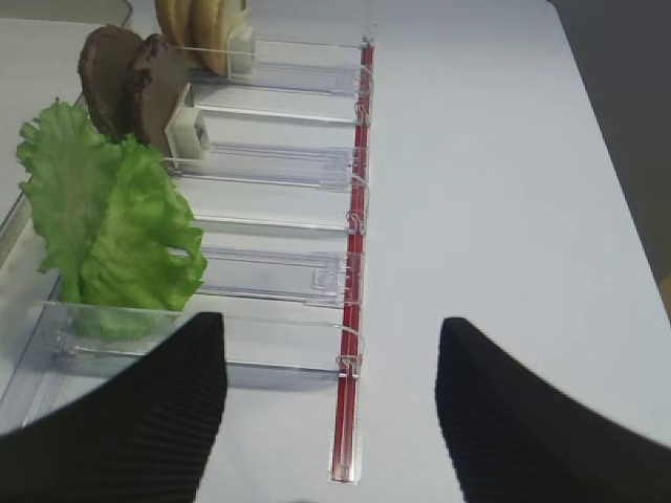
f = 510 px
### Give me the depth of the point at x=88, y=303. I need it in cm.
29.3 cm

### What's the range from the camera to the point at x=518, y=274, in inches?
13.8 in

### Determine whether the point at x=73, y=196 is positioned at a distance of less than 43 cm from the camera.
yes

